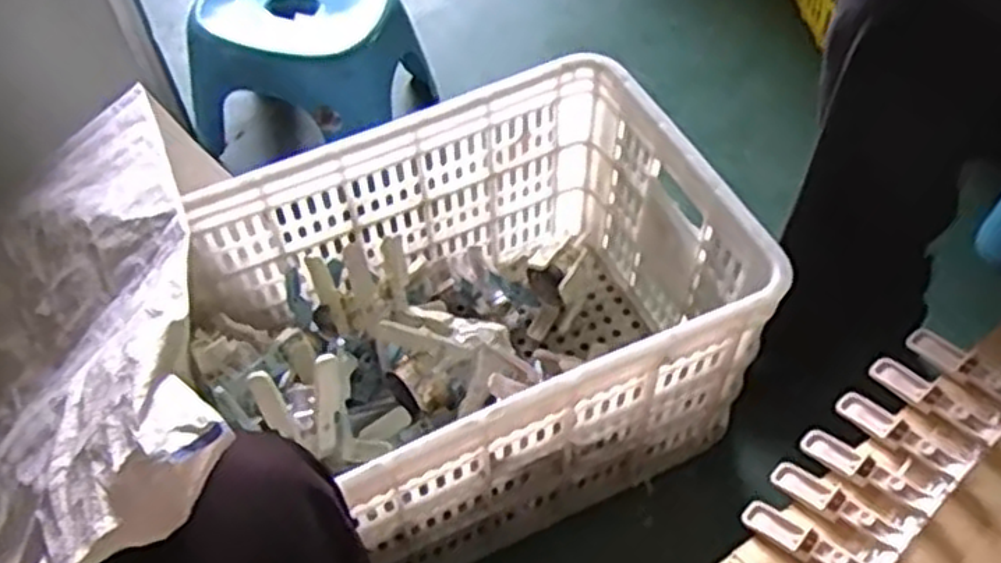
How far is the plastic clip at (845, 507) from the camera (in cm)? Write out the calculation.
Opposite edges: (769, 476), (914, 536)
Real span ≈ 11.1 cm
Span in pixels = √((914 - 769)² + (536 - 476)²) = 157 px
Focal length ≈ 910 px
Distance from the camera = focal length × real span / span in pixels = 910 × 11.1 / 157 = 64.3 cm
